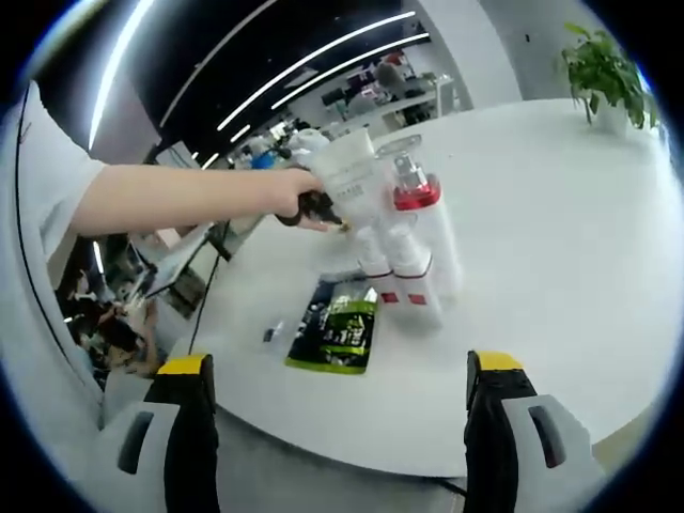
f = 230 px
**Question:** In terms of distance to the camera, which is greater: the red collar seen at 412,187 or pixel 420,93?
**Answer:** Pixel 420,93.

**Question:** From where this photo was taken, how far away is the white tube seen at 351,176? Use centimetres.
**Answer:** 18.0 cm.

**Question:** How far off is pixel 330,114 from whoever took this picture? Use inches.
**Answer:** 159.2 in.

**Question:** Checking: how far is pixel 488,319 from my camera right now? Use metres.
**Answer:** 0.179 m.

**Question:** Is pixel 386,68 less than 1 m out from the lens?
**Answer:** No.

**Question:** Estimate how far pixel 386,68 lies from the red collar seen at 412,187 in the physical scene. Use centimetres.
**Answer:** 446.9 cm.

